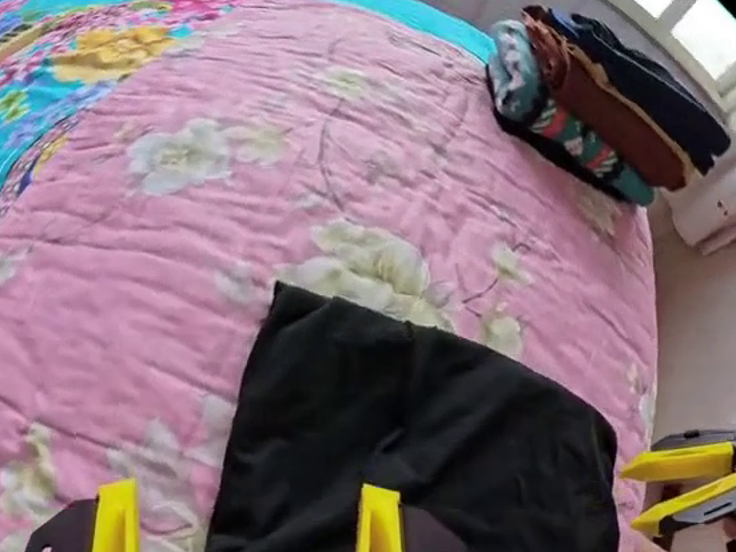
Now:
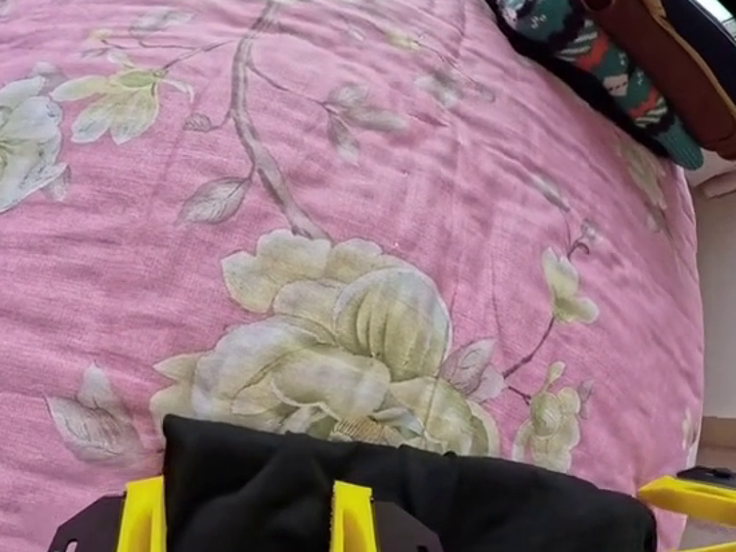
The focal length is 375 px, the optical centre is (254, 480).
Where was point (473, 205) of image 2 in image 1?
[448, 218]
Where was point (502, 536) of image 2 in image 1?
[463, 372]
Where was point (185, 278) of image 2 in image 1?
[291, 231]
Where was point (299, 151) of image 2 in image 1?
[352, 184]
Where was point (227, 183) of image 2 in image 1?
[315, 194]
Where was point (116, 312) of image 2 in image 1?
[255, 239]
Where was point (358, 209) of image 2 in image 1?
[380, 214]
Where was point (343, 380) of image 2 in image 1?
[368, 290]
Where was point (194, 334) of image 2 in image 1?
[294, 254]
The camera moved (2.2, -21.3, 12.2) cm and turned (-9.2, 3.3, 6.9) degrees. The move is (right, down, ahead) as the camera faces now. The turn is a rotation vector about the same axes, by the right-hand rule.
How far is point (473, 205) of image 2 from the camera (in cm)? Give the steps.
In image 1: (448, 218)
Lens distortion: too large to triangulate
Estimated depth ≈ 19.5 cm
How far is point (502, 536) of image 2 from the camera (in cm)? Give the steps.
In image 1: (463, 372)
Lens distortion: too large to triangulate
Estimated depth ≈ 19.2 cm
